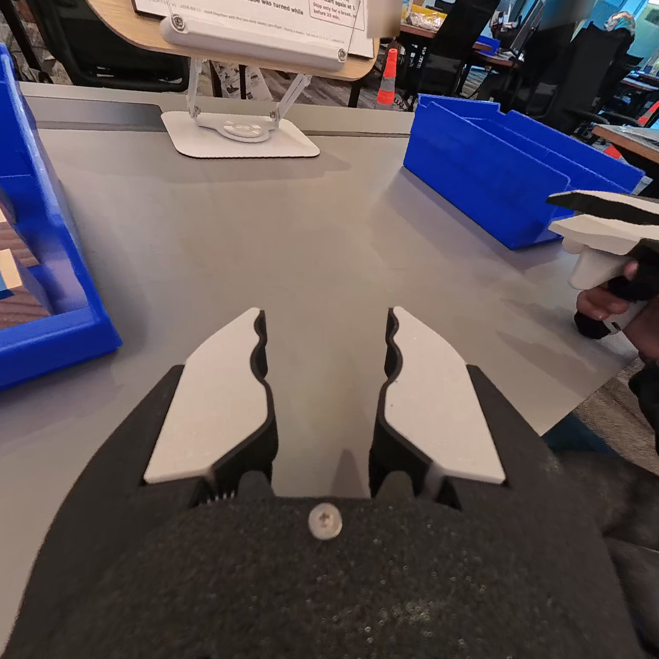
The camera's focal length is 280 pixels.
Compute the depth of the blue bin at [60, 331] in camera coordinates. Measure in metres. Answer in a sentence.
Looking through the camera, the blue bin at [60, 331] is about 0.14 metres away.
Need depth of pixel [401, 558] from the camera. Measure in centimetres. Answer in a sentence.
Measured from the camera, pixel [401, 558] is 4 centimetres away.
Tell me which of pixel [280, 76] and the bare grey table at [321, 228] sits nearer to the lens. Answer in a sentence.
In the comparison between pixel [280, 76] and the bare grey table at [321, 228], the closer to the camera is the bare grey table at [321, 228].
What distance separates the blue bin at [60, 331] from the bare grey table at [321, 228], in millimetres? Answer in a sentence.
The actual distance between the blue bin at [60, 331] and the bare grey table at [321, 228] is close to 264 millimetres.
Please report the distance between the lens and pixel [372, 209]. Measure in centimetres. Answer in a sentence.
The range from the camera to pixel [372, 209] is 39 centimetres.
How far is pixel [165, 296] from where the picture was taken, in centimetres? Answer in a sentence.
In this image, the depth of pixel [165, 296] is roughly 23 centimetres.
